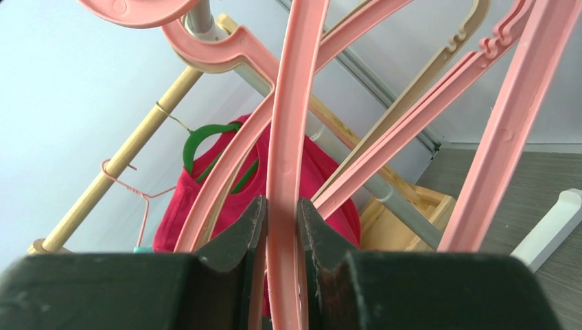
(1) Is point (314, 154) at a shallower depth than point (410, 19)?
Solution: Nope
(2) i need the depth for point (451, 126)
Report lengths in centimetres. Digits only.
Solution: 70
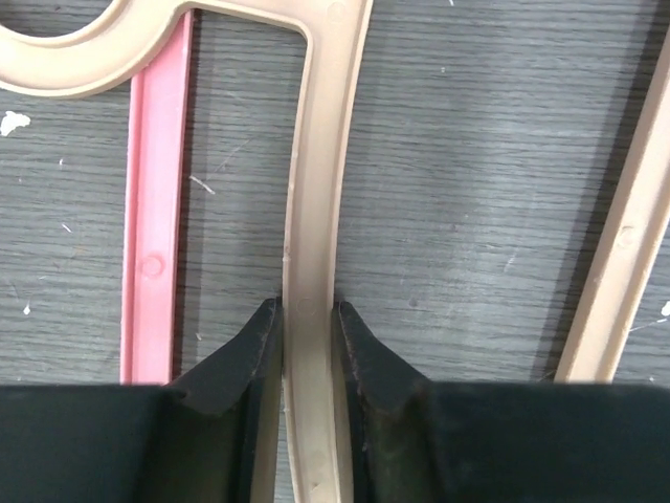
(3) i need the depth for point (603, 66)
Report lengths in centimetres. Digits only.
Solution: 14
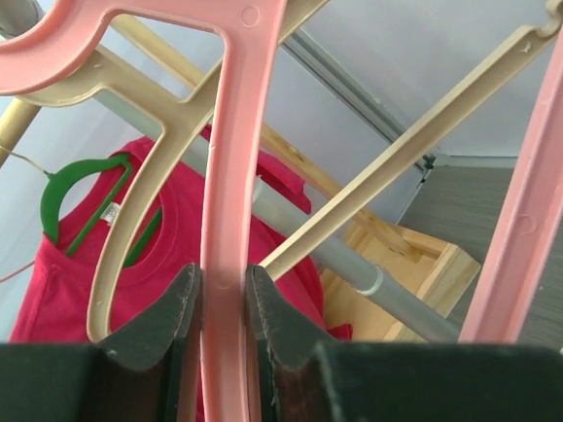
(4) i need the depth for point (269, 349)
Report lengths in centimetres. Digits only.
Solution: 7
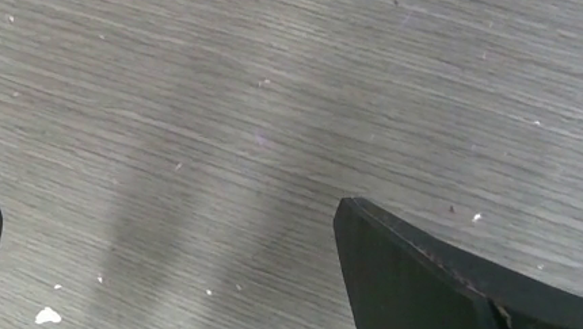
(5) i need the depth for point (426, 29)
Report lengths in centimetres. Digits only.
Solution: 24
